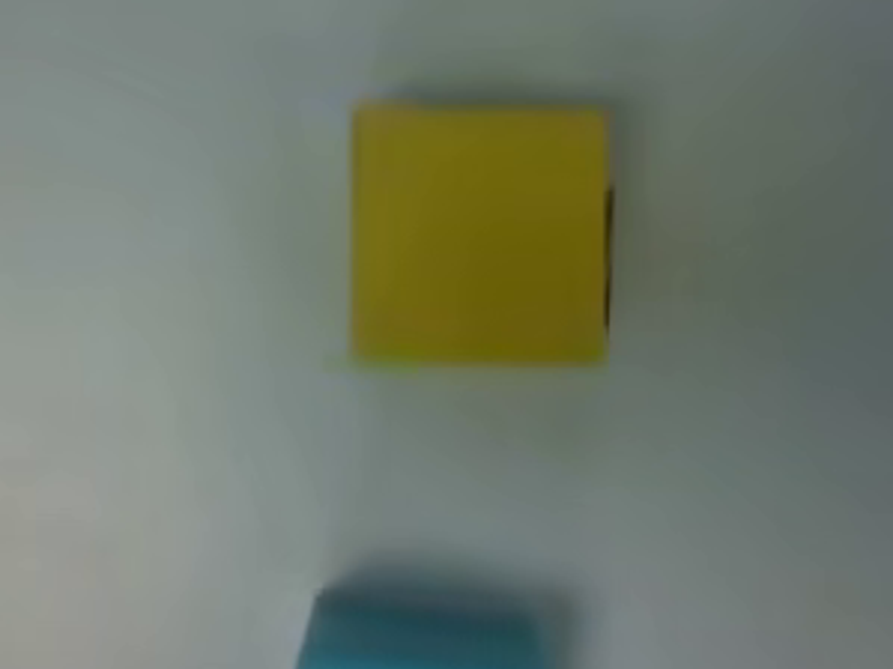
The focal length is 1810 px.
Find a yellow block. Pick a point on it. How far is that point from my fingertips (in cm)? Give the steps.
Where the fingertips would meet: at (462, 613), depth ≈ 12.0 cm
Yellow block: at (482, 246), depth ≈ 27.9 cm
Ahead = object depth - fingertip depth = 27.9 - 12.0 = 15.9 cm
Right of the fingertips ≈ 0.6 cm
Down from the fingertips ≈ -1.7 cm
Straight-line distance = sqrt(ahead^2 + right^2 + down^2) = sqrt(15.9^2 + 0.6^2 + (-1.7)^2) = 16.0 cm
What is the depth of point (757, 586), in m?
0.315
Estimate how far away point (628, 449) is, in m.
0.316
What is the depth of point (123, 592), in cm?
31.3
